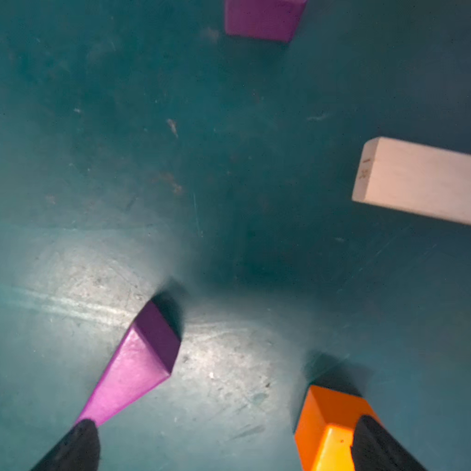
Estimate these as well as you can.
- If you're looking at the orange block @ (327, 442) in the image and want to look at the purple wedge @ (139, 365) next, which way do you shift your gaze, right or left?
- left
- From the camera's perspective, if the gripper moves sideways to knock the orange block @ (327, 442) aside, is the gripper side closest to the orange block @ (327, 442) its right or left?
- right
- Sorting the orange block @ (327, 442) and the purple wedge @ (139, 365) by pixel row counted from the top, smallest first, which ends up first in the list: the purple wedge @ (139, 365) or the orange block @ (327, 442)?
- the purple wedge
- Does dragging the purple wedge @ (139, 365) rightward take it away from the middle of the image?
- no
